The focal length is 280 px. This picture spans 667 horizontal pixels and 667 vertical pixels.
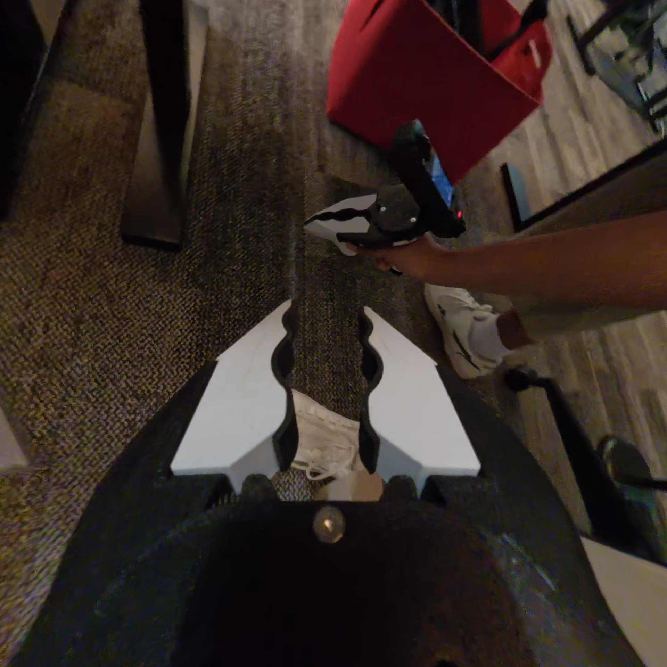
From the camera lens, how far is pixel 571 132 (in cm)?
144.9

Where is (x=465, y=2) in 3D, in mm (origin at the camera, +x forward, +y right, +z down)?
(611, 288, -723)

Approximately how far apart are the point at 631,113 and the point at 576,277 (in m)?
3.191

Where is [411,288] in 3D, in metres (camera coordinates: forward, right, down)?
(0.673, 0.187, -0.107)

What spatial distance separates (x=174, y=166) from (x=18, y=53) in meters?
0.215

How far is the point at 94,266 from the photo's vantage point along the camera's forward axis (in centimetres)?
40.6

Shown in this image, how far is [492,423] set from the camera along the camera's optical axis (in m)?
0.073

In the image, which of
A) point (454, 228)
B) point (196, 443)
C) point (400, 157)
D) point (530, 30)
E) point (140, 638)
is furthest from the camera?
point (530, 30)

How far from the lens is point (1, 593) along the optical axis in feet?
0.972

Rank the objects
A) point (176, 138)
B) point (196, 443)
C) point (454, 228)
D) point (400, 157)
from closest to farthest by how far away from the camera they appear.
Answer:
point (196, 443)
point (400, 157)
point (454, 228)
point (176, 138)

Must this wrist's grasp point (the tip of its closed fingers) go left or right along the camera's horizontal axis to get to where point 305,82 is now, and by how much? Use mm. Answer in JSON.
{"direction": "left", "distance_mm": 69}

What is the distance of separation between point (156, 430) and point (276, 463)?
0.031 meters

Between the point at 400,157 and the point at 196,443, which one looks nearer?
the point at 196,443

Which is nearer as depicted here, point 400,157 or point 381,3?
point 400,157

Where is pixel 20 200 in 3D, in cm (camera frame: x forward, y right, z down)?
(38.7, -43.3, -18.3)

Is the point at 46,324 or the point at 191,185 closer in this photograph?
the point at 46,324

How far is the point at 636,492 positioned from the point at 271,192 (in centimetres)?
126.8

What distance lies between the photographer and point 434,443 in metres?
0.068

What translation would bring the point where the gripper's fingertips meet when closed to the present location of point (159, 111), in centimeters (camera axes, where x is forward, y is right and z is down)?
(31.7, -29.2, -35.8)

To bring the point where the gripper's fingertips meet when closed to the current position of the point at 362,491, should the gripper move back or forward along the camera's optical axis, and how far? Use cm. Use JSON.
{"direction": "forward", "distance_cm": 24.4}

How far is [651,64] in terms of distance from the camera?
8.309 ft

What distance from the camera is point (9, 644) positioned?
29.0 cm

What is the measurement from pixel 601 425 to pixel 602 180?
70.4 centimetres

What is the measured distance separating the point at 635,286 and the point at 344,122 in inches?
27.37

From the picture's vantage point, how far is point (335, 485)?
1.406ft

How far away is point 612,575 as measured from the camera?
21.1 centimetres

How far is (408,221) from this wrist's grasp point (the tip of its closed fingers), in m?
0.206
